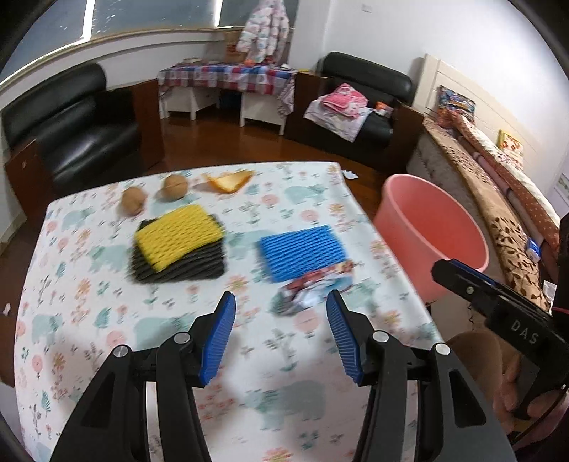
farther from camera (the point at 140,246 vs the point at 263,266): The point at 263,266
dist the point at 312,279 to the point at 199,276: 10.8cm
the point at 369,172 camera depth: 139.0cm
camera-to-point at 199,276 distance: 19.9cm
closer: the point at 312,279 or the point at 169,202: The point at 312,279
